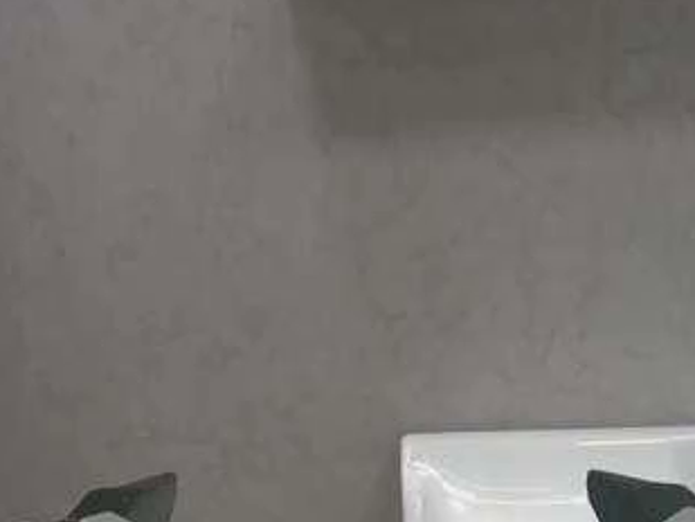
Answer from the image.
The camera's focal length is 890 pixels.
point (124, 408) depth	72.8 cm
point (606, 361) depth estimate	69.8 cm
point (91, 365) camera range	72.4 cm
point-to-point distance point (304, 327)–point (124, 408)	16.6 cm
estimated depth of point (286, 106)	68.3 cm
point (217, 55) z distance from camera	68.1 cm
